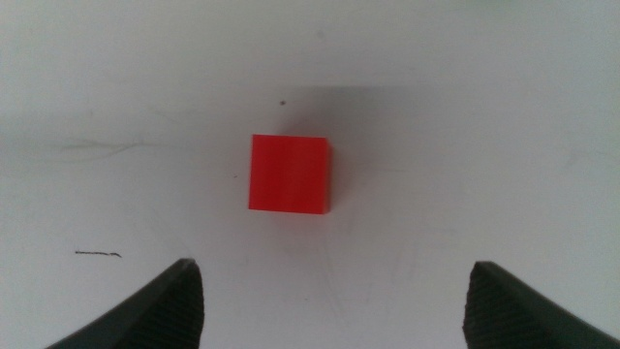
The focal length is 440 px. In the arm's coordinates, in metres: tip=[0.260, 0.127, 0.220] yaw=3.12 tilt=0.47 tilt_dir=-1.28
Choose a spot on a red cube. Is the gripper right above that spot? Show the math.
Red cube: at (289, 175)
Spot straight below the gripper: (362, 243)
Gap right in the picture ~ -0.046 m
Gap up in the picture ~ 0.045 m
Picture right, in the arm's axes = (cos(yaw), sin(yaw)) = (cos(3.12), sin(3.12)) = (-1.000, 0.022)
Picture up, in the arm's axes = (-sin(yaw), cos(yaw)) = (-0.022, -1.000)
Move = gap right * picture right + gap up * picture up = -0.046 * (-1.000, 0.022) + 0.045 * (-0.022, -1.000) = (0.045, -0.046) m
Goal = tip + move = (0.260, 0.127) + (0.045, -0.046) = (0.305, 0.081) m
Length of the move = sqrt(0.045**2 + (-0.046)**2) = 0.064 m
Lined up (within 0.02 m)? 0.064 >= 0.02, so no
